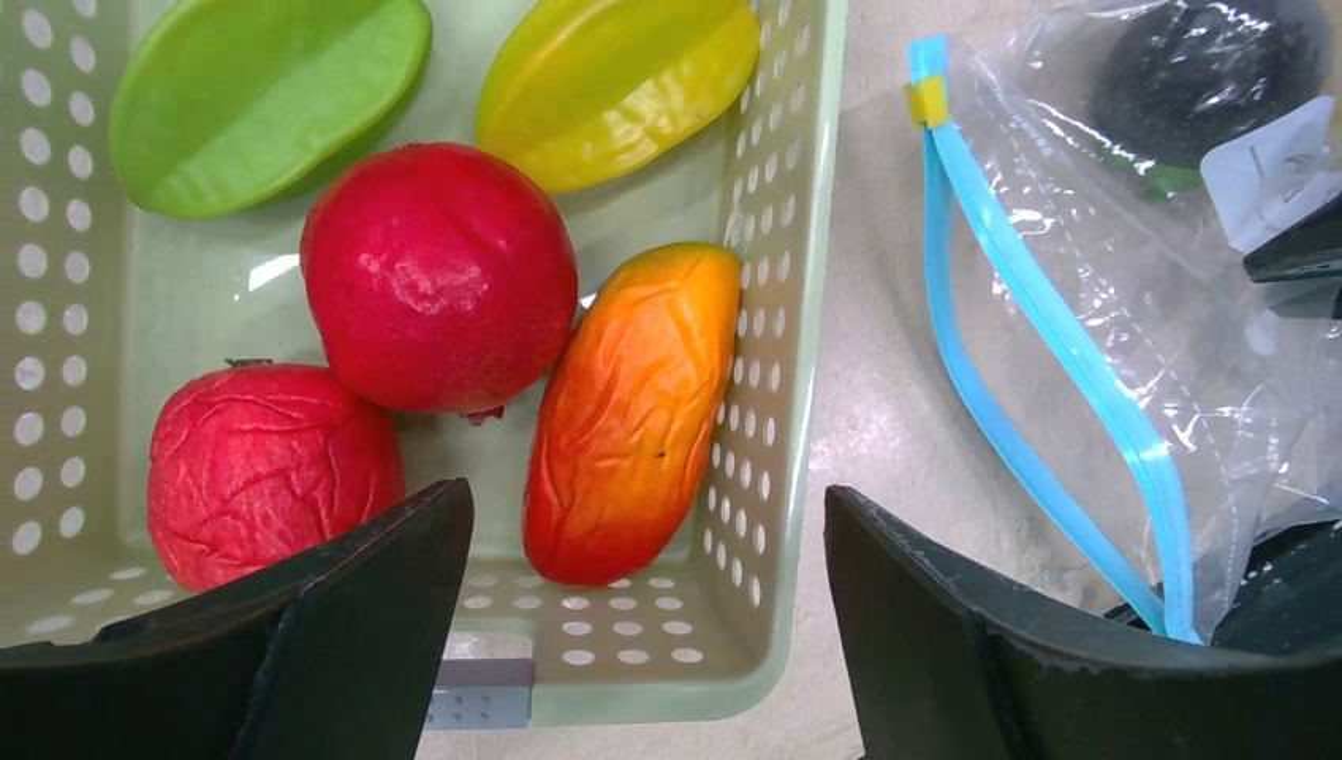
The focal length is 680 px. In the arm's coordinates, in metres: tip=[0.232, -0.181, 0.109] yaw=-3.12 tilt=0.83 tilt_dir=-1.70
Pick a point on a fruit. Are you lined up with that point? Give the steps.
Fruit: pixel (635, 388)
Where the gripper would land, going straight down: (626, 464)
Offset right in the image ≈ 0.002 m
Offset up in the image ≈ 0.022 m
Image right, in the arm's axes = (cos(yaw), sin(yaw)) = (cos(-3.12), sin(-3.12)) = (-1.000, -0.022)
Image up, in the arm's axes = (-sin(yaw), cos(yaw)) = (0.022, -1.000)
Move = offset right · image right + offset up · image up = 0.002 · (-1.000, -0.022) + 0.022 · (0.022, -1.000) = (-0.002, -0.022) m
Target = tip + move = (0.232, -0.181) + (-0.002, -0.022) = (0.230, -0.203) m
Distance to move = √((-0.002)² + (-0.022)²) = 0.022 m
Lined up (within 0.02 m)? 0.022 ≥ 0.02, so no
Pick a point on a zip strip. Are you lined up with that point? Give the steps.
Zip strip: pixel (953, 170)
Where the gripper would land, going straight down: (626, 464)
Offset right in the image ≈ 0.100 m
Offset up in the image ≈ 0.089 m
Image right, in the arm's axes = (cos(yaw), sin(yaw)) = (cos(-3.12), sin(-3.12)) = (-1.000, -0.022)
Image up, in the arm's axes = (-sin(yaw), cos(yaw)) = (0.022, -1.000)
Move = offset right · image right + offset up · image up = 0.100 · (-1.000, -0.022) + 0.089 · (0.022, -1.000) = (-0.098, -0.091) m
Target = tip + move = (0.232, -0.181) + (-0.098, -0.091) = (0.134, -0.272) m
Distance to move = √((-0.098)² + (-0.091)²) = 0.134 m
Lined up (within 0.02 m)? 0.134 ≥ 0.02, so no
